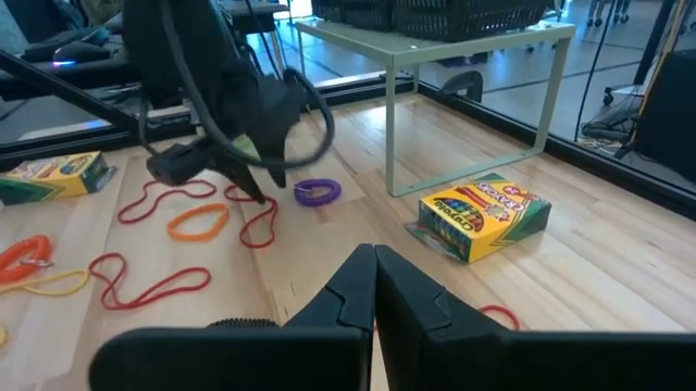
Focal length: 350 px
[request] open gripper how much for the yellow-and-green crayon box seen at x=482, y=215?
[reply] The yellow-and-green crayon box seen at x=482, y=215 measures 10.3 cm across.
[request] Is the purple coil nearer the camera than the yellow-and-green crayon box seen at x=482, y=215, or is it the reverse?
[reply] Of the two, the purple coil and the yellow-and-green crayon box seen at x=482, y=215, the one nearest the camera is the yellow-and-green crayon box.
